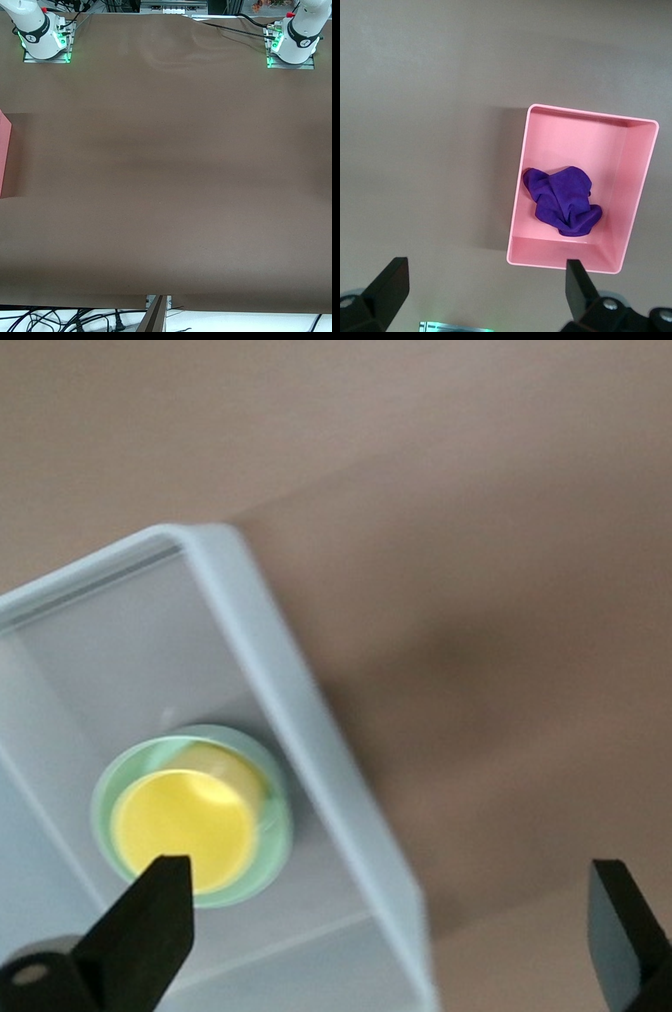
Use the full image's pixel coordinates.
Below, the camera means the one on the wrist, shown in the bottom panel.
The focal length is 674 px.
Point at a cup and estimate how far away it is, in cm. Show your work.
Location: (186, 827)
Edge pixels: (103, 851), (286, 790)
Apparent size = √((286 − 103)² + (851 − 790)²) = 193 px
Real size ≈ 11.7 cm
Distance = focal length × real size ÷ apparent size = 674 × 11.7 ÷ 193 = 40.9 cm
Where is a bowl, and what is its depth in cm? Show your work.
Location: (277, 813)
Edge pixels: (102, 853), (287, 789)
Apparent size = √((287 − 102)² + (853 − 789)²) = 196 px
Real size ≈ 11.9 cm
Distance = focal length × real size ÷ apparent size = 674 × 11.9 ÷ 196 = 40.9 cm
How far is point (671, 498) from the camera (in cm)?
41.4
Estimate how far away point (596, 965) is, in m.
0.141
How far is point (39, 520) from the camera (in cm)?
41.6
